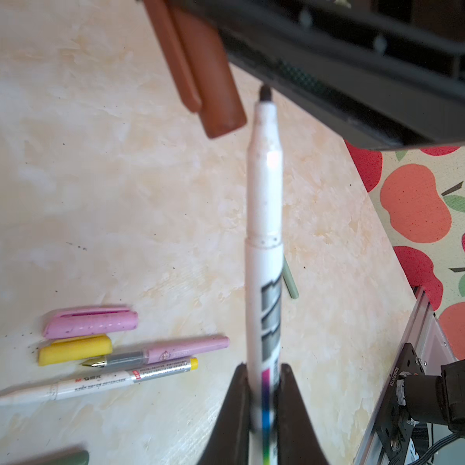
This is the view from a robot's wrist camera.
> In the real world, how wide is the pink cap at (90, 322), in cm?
2.0 cm.
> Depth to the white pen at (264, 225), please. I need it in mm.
63 mm.
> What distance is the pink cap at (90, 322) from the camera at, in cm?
18.9 cm.
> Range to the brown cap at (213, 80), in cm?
6.0 cm.
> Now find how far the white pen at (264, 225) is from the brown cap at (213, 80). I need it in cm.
3.3 cm.
